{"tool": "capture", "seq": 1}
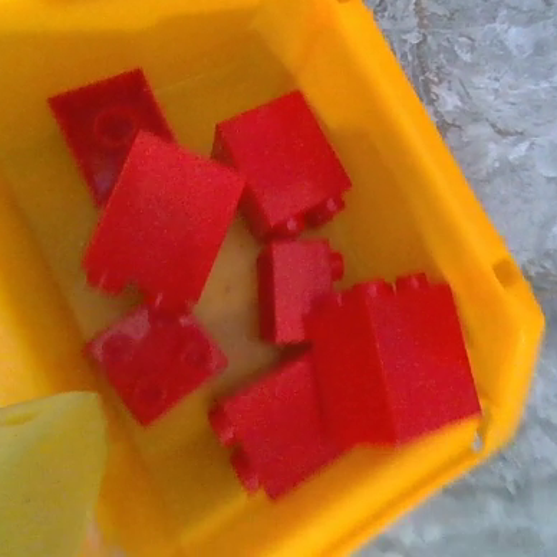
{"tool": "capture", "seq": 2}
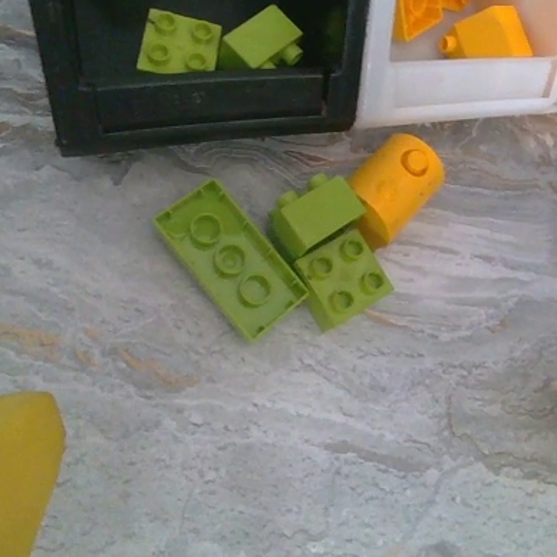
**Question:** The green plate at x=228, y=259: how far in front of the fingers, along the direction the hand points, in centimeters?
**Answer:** ~13.3 cm.

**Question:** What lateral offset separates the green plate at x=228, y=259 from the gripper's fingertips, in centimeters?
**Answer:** 4.6 cm to the left.

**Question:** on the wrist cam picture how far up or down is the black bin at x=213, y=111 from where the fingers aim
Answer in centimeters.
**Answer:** 1.2 cm up.

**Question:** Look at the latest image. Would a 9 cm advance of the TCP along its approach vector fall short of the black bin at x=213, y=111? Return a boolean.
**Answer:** True

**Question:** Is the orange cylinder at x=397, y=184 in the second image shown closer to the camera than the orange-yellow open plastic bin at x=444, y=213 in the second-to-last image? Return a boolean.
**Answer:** False

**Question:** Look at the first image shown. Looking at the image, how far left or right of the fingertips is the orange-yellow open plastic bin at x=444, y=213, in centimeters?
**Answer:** 2.7 cm to the right.

